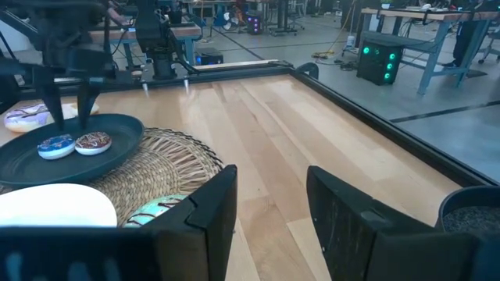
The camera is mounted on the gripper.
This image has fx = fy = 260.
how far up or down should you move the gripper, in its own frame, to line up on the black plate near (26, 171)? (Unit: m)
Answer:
0.101 m down
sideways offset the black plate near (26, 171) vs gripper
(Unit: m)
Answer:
0.309 m left
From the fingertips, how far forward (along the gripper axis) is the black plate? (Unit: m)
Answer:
Around 0.207 m
